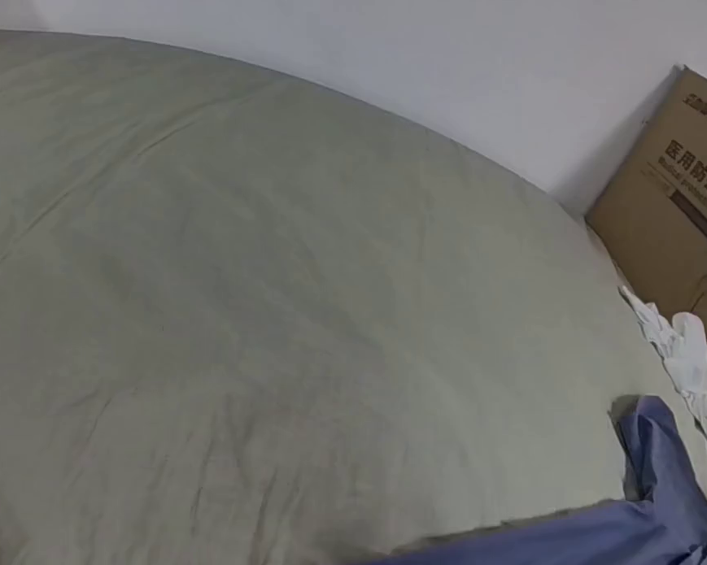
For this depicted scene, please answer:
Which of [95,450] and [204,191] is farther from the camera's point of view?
[204,191]

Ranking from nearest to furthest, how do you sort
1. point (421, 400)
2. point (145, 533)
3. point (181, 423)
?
point (145, 533), point (181, 423), point (421, 400)

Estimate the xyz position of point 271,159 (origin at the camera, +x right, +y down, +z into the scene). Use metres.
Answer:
(-0.079, -0.131, 0.479)

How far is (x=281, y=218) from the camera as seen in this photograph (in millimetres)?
387

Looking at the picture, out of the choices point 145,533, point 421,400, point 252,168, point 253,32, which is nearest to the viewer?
point 145,533

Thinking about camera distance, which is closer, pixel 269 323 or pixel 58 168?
pixel 269 323

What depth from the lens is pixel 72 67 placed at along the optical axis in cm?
55.0

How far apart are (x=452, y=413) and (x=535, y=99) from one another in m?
0.90

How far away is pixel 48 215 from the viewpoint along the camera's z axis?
27.5cm

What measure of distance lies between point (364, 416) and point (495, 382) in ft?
0.46

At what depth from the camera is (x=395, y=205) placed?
52.1 centimetres

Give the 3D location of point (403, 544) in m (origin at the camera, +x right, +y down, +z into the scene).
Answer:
(0.031, 0.126, 0.205)

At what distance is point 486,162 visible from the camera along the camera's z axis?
0.97 meters

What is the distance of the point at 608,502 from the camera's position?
1.030ft

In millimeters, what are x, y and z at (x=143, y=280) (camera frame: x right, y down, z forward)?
(-126, -5, 263)

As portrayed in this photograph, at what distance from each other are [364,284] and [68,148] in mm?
284

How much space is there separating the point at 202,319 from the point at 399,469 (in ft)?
0.46

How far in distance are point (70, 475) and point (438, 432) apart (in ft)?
0.70

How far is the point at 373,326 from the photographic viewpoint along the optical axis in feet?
1.07

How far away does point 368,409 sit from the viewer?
0.866ft

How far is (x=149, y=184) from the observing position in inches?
13.88

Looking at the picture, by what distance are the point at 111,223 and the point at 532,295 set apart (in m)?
0.43

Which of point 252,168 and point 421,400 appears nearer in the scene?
point 421,400
